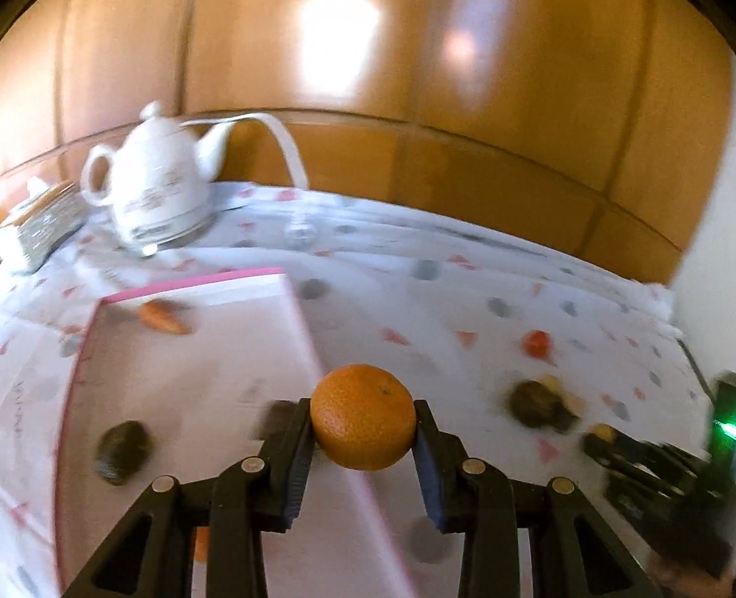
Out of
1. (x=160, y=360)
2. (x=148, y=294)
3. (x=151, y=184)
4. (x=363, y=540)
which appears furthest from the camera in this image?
(x=151, y=184)

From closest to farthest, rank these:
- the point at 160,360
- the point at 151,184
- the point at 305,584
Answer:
the point at 305,584 → the point at 160,360 → the point at 151,184

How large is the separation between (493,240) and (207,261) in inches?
17.10

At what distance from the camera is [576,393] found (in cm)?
25.8

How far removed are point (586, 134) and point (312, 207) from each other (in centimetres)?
48.9

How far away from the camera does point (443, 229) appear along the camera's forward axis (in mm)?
477

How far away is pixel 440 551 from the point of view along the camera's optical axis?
129 millimetres

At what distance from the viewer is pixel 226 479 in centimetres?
6.5

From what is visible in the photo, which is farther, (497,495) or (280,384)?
(280,384)

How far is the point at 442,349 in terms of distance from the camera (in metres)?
0.272

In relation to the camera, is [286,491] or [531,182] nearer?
[286,491]

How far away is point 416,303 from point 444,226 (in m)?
0.214

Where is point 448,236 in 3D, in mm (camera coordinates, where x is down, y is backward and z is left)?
(-99, -459, -126)

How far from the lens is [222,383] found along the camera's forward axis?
0.647ft

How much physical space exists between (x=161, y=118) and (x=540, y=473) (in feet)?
1.814

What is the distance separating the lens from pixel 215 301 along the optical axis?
258 millimetres

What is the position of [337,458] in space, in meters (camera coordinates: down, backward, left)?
(0.055, -0.094, 0.010)

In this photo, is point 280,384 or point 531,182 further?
point 531,182

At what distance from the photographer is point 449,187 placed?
1.512 ft

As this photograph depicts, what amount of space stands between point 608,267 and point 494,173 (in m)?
0.350

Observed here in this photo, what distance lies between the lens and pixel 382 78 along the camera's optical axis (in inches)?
14.16

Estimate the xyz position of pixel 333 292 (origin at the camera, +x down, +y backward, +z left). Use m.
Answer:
(-0.006, -0.301, 0.034)

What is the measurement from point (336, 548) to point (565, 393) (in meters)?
0.228
